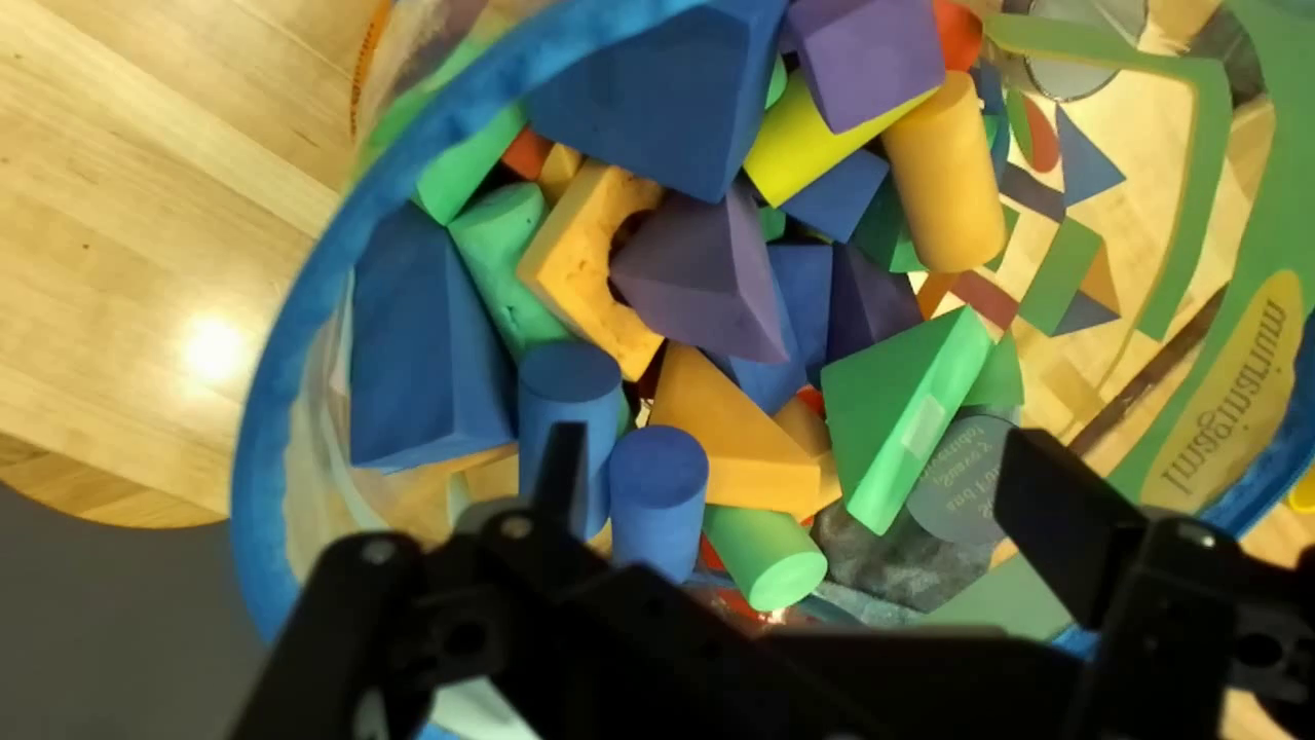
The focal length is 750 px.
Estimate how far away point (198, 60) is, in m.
0.34
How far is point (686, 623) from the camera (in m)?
0.09
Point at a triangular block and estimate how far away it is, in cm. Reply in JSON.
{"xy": [764, 476], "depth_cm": 32.7}
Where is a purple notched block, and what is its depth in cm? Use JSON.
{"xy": [874, 301], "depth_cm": 37.0}
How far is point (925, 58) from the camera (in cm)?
22.3
